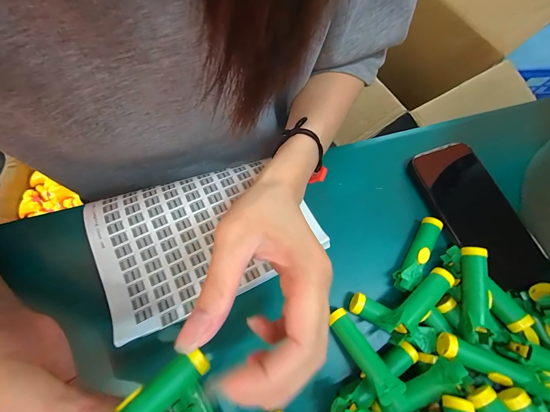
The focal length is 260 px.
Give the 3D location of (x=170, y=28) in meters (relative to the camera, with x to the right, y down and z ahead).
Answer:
(-0.069, -0.118, 0.170)

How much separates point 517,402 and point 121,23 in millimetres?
370

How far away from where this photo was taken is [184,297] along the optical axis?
0.235 m

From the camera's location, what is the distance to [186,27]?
0.560 ft

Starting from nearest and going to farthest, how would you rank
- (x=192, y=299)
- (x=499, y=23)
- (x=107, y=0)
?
(x=107, y=0) < (x=192, y=299) < (x=499, y=23)

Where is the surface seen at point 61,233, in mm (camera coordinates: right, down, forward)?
(-254, 33, 305)

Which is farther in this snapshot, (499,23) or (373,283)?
(499,23)

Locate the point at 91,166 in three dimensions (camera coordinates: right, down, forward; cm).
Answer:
(-18.2, -3.9, 25.5)

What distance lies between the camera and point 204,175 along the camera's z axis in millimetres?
295

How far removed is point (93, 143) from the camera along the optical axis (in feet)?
0.691

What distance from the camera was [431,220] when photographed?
10.49 inches

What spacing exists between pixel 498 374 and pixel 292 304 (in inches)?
7.72

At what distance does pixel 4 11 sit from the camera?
0.140 meters

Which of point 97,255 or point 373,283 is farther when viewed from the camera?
point 373,283

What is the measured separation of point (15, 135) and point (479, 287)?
38.6 centimetres

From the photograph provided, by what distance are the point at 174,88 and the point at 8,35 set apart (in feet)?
0.306

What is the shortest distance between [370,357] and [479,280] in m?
0.117

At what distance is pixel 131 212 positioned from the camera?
0.865ft

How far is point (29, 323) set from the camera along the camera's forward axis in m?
0.172

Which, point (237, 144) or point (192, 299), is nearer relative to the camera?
point (192, 299)

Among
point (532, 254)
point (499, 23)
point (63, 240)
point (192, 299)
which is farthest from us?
point (499, 23)

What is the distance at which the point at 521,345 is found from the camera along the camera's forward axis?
0.699 ft

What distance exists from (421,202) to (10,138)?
1.228 ft
